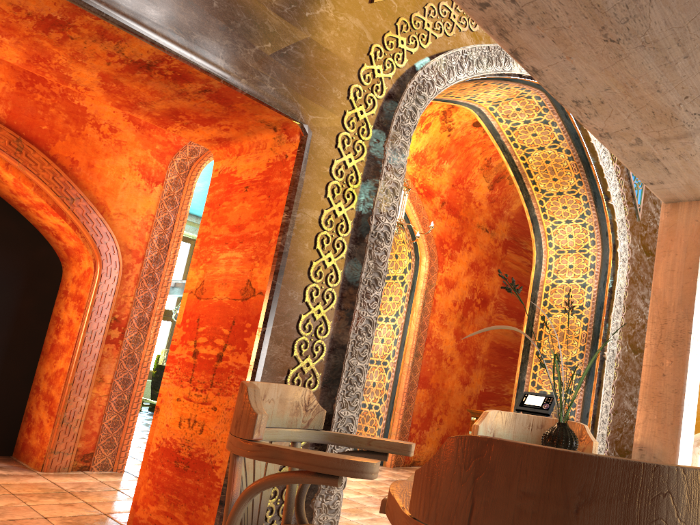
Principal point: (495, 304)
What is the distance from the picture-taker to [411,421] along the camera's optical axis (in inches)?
352

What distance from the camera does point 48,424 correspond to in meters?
5.35

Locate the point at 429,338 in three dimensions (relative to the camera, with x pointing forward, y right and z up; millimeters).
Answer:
(9216, -952, -546)

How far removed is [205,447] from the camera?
3.53 metres

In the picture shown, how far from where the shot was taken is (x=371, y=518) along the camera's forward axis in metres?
5.30

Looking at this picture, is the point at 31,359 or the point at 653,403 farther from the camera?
the point at 31,359

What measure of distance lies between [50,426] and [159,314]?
52.6 inches

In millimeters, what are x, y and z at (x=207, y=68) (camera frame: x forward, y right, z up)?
(3134, -1545, 1268)

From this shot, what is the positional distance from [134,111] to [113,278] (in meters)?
2.48

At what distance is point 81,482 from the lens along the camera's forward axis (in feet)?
16.6

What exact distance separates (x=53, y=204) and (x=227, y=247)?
2.62m

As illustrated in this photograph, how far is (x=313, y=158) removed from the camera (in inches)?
145

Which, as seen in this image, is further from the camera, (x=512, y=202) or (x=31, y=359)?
(x=512, y=202)

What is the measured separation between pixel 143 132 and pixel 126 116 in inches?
7.9

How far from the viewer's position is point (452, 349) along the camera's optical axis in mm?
9654

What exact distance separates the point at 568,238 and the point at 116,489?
17.7 feet

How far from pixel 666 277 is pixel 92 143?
542 cm

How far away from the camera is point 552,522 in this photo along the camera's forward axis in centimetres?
91

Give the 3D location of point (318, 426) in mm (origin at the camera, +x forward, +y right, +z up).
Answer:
(2334, -682, -489)

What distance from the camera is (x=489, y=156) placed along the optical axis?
374 inches

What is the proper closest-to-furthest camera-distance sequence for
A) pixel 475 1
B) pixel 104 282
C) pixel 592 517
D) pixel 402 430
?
pixel 592 517, pixel 475 1, pixel 104 282, pixel 402 430

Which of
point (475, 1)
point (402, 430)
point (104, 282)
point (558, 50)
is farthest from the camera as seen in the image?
point (402, 430)

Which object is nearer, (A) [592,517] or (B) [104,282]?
(A) [592,517]
